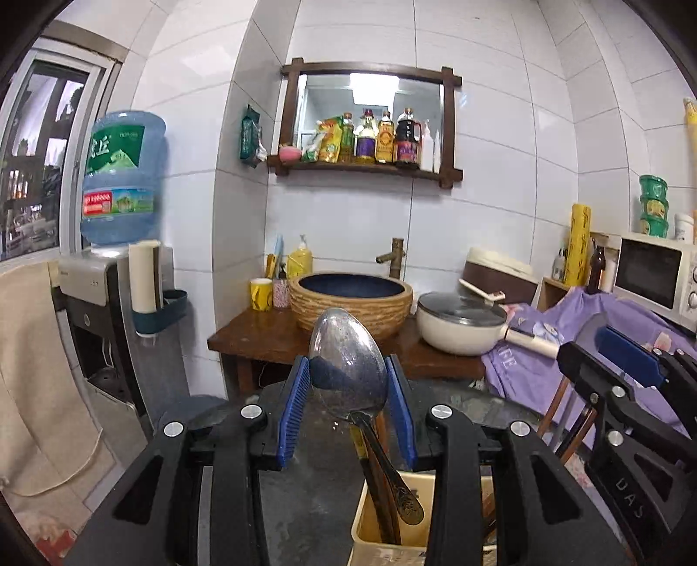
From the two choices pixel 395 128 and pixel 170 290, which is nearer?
pixel 170 290

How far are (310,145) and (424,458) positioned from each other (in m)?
1.038

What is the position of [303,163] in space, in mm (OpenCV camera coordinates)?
(-165, -486, 910)

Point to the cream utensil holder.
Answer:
(369,527)

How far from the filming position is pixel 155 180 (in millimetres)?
597

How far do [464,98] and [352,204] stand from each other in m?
0.720

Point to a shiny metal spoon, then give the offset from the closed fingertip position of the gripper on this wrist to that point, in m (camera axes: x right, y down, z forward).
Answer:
(346, 370), offset (0.000, -0.003, -0.023)

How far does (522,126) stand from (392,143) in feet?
2.219

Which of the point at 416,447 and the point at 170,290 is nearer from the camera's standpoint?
the point at 416,447

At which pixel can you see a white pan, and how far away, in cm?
(461, 327), 64.5 cm

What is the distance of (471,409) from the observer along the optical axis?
1.569 ft

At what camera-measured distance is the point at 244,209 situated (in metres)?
0.857

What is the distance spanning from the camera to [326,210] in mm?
1038

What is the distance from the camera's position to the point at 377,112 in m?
0.920

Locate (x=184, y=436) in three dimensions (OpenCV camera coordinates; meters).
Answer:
(-0.049, 0.043, 0.060)

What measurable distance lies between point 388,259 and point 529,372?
1.998 feet

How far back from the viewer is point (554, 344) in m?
0.556

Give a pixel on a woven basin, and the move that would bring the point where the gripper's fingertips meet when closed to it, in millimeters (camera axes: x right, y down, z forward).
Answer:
(350,300), offset (8, -16, 543)

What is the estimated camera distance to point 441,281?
3.515ft

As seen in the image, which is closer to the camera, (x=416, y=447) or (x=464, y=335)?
(x=416, y=447)

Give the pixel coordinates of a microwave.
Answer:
[654, 278]

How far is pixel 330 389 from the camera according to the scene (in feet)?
0.366

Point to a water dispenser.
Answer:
[104, 304]
